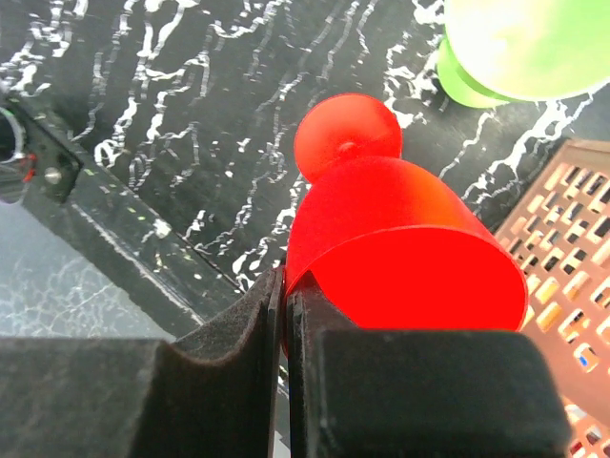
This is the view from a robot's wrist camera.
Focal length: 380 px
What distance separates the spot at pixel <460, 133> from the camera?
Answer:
12 in.
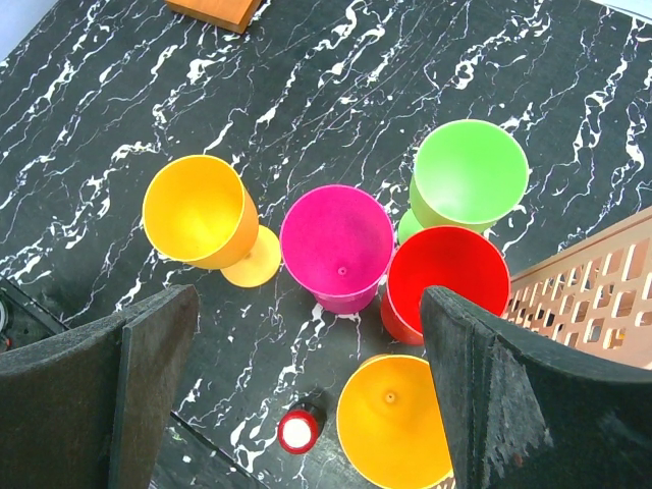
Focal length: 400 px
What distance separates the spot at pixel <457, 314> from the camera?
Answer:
4 in.
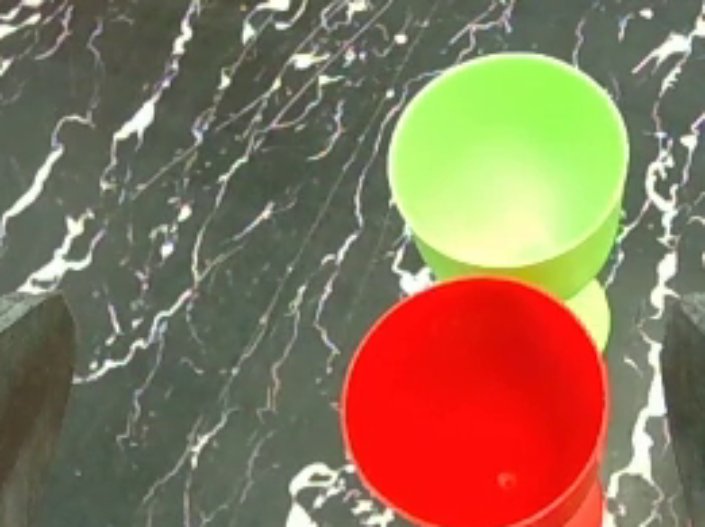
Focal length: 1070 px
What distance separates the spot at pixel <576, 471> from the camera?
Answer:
15 in.
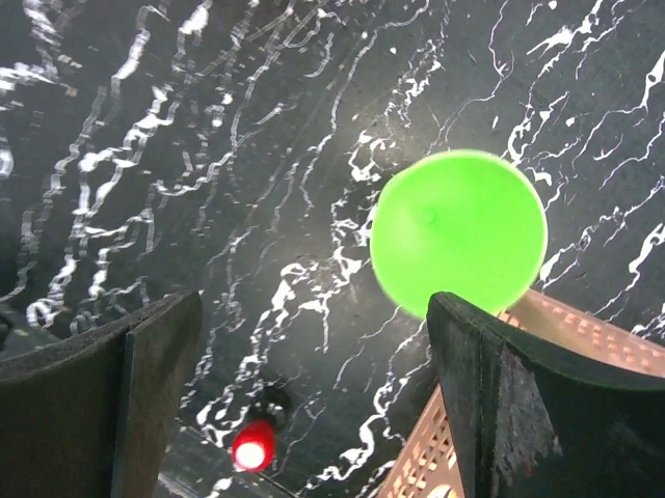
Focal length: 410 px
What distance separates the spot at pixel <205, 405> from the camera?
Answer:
16 in.
